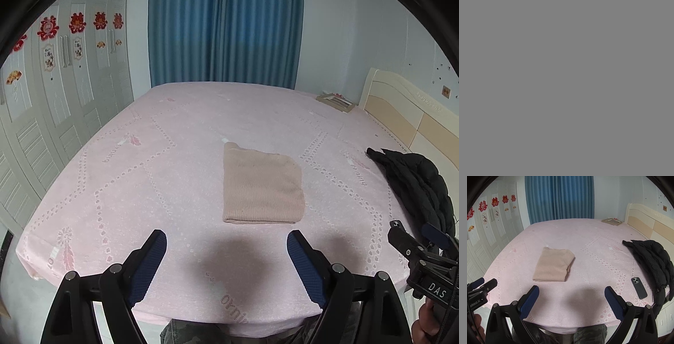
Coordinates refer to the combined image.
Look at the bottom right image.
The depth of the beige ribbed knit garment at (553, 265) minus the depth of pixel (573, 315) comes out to 0.14 m.
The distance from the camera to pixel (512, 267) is 0.49 m.
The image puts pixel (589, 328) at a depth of 0.24 m.
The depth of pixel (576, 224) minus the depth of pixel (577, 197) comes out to -0.40 m.
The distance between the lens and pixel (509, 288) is 0.36 m.
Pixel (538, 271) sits 0.40 m from the camera.
